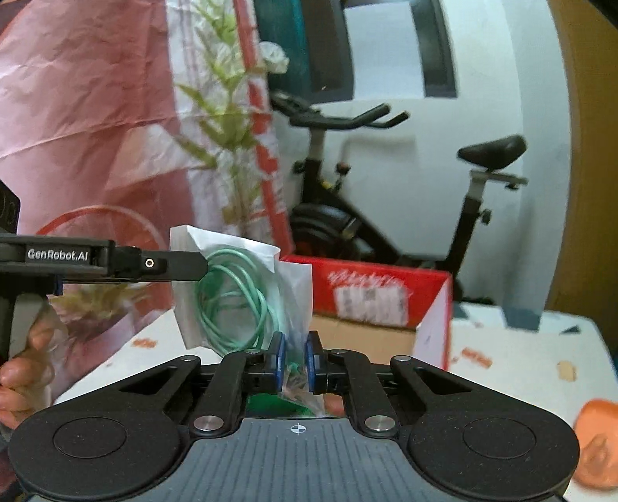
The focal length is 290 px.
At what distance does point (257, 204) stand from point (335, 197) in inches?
11.92

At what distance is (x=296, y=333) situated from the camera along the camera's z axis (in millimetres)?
139

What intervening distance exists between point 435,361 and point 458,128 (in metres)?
1.036

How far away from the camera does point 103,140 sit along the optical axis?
0.430 metres

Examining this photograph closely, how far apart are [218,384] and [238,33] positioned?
98.1 cm

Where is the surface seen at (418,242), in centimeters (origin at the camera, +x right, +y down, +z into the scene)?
(49.0, -4.4, 123.9)

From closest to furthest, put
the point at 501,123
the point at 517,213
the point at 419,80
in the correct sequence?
the point at 501,123, the point at 517,213, the point at 419,80

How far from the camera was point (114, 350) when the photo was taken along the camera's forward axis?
0.492 meters

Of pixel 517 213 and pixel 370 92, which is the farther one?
pixel 370 92

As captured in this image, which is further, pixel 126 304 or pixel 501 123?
pixel 501 123

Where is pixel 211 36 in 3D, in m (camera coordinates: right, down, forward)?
(-0.261, -0.610, 0.620)

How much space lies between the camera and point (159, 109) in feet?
1.760

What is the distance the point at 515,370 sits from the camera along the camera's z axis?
36.1 cm

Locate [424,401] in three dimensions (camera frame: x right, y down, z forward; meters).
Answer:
(0.028, 0.036, 0.060)

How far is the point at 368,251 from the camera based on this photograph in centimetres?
110.3

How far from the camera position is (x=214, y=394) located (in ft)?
0.209

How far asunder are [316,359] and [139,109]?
0.636 m

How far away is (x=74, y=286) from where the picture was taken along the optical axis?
1.337 feet

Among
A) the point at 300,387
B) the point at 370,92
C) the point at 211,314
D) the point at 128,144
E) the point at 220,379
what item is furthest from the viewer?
the point at 370,92

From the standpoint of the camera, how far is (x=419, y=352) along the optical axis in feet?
1.283

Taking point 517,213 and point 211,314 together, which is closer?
point 211,314

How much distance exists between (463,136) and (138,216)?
1148mm

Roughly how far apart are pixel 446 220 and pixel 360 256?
425 mm
